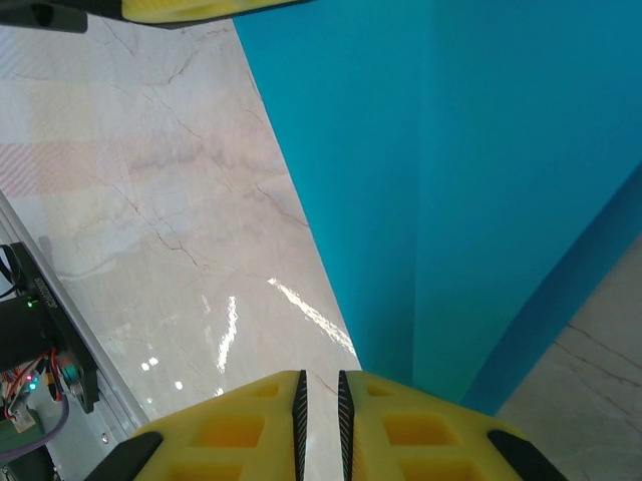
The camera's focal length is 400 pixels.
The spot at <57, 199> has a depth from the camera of 0.275 m.
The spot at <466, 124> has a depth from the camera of 0.070 m.
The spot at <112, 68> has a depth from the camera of 0.164 m.
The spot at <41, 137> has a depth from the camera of 0.264 m.
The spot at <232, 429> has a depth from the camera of 0.070 m.
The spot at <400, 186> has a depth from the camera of 0.083 m.
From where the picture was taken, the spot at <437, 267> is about 0.081 m away.
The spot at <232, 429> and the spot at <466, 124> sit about 0.069 m from each other.
